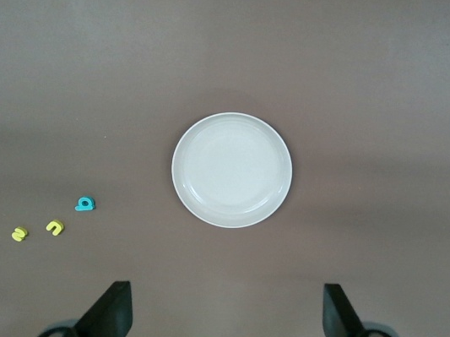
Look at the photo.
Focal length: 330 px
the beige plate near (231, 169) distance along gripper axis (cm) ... 40.1
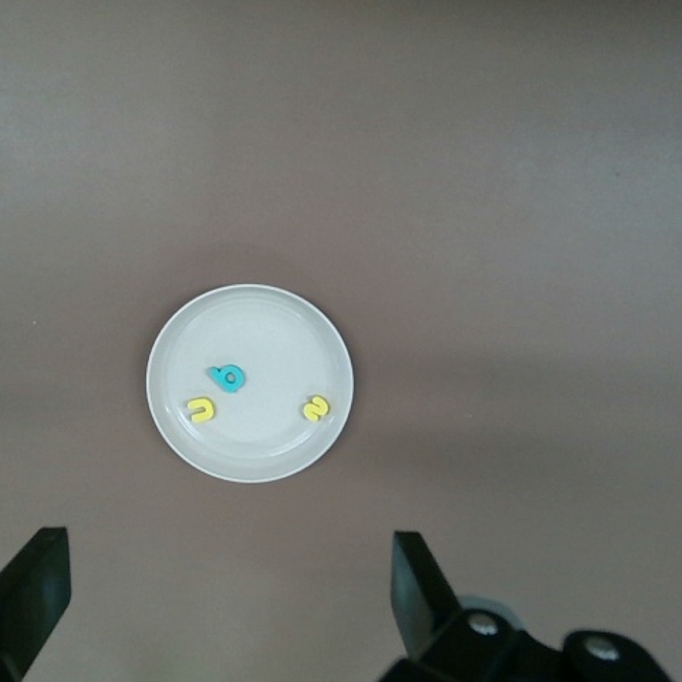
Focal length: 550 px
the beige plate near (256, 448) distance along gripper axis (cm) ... 39.2
